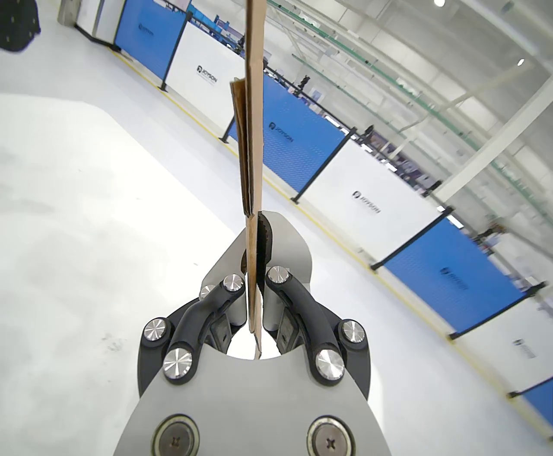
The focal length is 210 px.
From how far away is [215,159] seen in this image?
2420 millimetres

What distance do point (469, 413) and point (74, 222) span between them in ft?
10.354

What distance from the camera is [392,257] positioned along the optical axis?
263.3 centimetres

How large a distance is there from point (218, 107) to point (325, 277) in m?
2.705

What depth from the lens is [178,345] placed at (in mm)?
65

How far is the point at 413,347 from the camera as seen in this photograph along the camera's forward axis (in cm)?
192.7

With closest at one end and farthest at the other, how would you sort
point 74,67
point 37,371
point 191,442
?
point 191,442 → point 37,371 → point 74,67

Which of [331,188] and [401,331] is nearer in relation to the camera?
[401,331]

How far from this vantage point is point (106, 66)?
262.9 centimetres

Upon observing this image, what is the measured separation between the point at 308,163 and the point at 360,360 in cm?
279.1

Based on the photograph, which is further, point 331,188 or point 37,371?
point 331,188

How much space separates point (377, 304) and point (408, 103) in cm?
429.6

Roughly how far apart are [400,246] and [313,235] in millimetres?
1181

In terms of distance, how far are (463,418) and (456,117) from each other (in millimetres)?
4788

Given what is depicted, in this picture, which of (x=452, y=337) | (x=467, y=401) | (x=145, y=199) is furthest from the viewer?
(x=452, y=337)

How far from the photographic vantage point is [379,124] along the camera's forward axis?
4339mm

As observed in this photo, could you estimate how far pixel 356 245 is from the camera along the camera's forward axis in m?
2.784

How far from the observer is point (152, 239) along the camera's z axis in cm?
35.8

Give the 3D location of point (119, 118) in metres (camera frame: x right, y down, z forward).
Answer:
(-1.329, -1.007, 1.933)

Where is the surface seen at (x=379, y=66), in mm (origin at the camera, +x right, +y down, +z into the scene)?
(2436, -3253, 3965)

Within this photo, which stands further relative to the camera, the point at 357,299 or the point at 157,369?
the point at 357,299

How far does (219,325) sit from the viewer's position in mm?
81

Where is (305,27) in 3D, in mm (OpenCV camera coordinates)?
(964, -4233, 4180)
